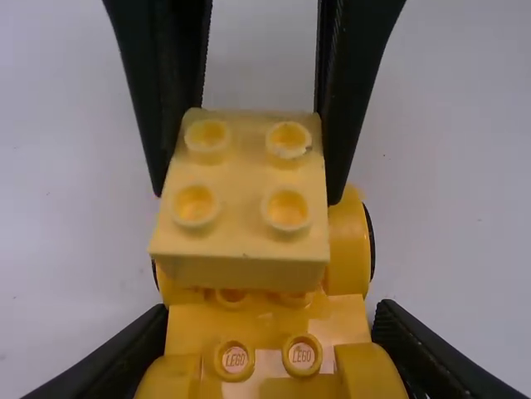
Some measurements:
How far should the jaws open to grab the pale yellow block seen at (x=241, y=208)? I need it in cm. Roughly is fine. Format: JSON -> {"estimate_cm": 3}
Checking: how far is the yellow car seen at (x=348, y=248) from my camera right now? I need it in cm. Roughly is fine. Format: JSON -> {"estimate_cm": 8}
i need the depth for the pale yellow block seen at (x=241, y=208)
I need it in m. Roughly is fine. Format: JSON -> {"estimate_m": 0.06}
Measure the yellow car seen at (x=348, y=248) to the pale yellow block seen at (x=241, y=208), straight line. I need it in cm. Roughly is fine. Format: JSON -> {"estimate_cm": 3}
